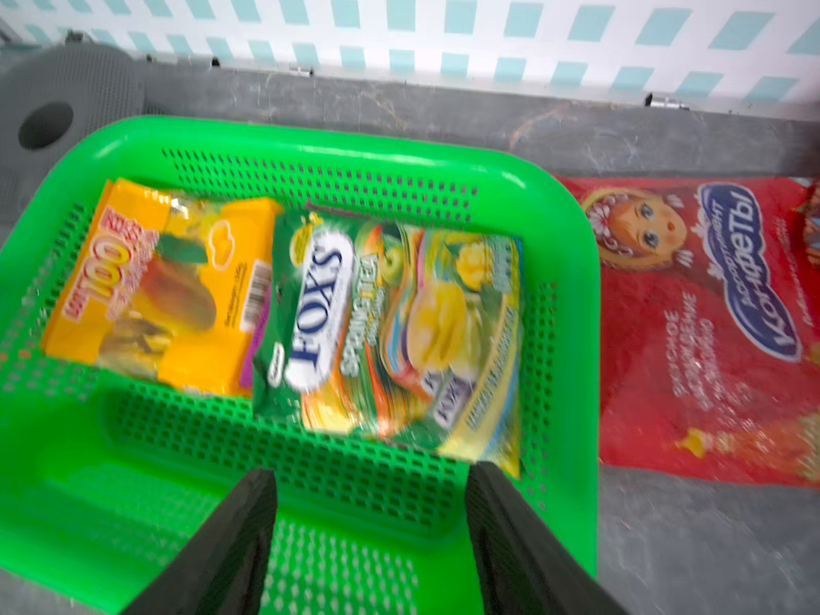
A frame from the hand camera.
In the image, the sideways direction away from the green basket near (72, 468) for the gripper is right.
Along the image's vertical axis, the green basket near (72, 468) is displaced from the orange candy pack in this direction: down.
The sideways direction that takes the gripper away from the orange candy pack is right.
